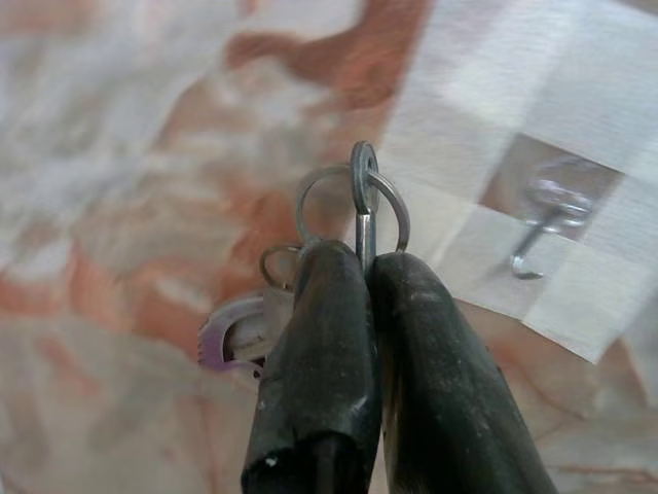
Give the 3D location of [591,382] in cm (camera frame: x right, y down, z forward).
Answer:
(10.5, 5.5, 16.1)

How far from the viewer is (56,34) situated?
0.119m

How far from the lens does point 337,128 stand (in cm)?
12.3

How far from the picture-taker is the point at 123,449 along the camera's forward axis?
22.8cm

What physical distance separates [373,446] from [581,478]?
0.194 m

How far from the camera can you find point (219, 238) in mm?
148

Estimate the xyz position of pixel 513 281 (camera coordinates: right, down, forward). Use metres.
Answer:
(0.065, 0.013, 0.142)

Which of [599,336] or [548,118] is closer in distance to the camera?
[548,118]

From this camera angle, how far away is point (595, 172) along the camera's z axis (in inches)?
4.71

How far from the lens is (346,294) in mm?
72

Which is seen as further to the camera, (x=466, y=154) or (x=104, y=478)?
(x=104, y=478)

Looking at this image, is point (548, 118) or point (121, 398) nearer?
point (548, 118)

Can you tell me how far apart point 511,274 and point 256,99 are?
0.331ft

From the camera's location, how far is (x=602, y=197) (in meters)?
0.123

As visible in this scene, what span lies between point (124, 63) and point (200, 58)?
0.077 ft

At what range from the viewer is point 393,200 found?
0.125 metres

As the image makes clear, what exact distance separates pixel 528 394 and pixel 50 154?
201 mm

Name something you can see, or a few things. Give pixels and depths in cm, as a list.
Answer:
- small metal hook (545, 220): 12.9 cm
